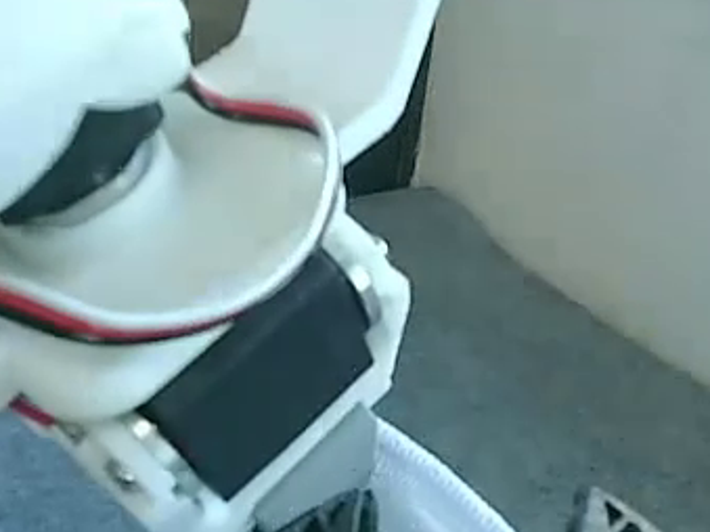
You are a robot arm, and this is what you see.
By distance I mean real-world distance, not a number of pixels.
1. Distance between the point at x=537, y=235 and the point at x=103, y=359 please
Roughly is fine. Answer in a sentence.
I get 55 cm.
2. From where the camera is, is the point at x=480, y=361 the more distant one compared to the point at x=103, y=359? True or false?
true
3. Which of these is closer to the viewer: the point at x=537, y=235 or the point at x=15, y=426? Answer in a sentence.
Pretty sure it's the point at x=15, y=426.
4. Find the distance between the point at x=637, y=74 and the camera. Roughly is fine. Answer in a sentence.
The point at x=637, y=74 sits about 57 cm away.
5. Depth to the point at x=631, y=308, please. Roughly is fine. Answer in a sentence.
I'd estimate 61 cm.
